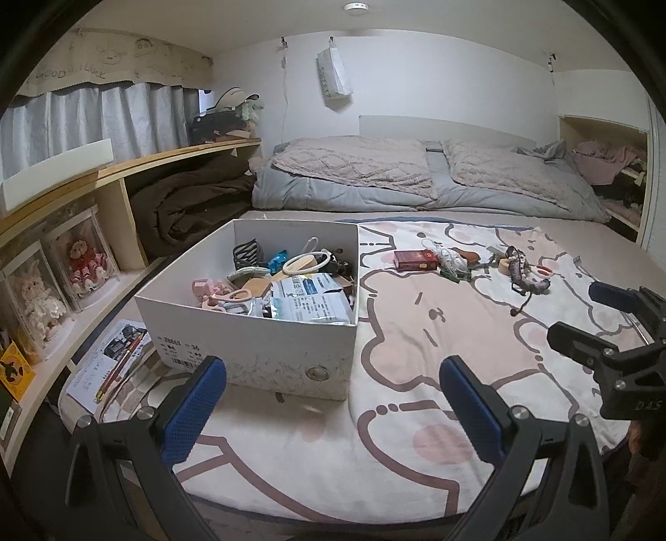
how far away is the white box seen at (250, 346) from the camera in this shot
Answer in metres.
About 0.243 m.
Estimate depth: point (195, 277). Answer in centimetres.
The camera is 37.4 cm from point (195, 277).
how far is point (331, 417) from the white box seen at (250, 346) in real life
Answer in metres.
0.113 m or so.
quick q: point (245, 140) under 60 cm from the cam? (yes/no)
No.
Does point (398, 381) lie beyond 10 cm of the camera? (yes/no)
Yes.
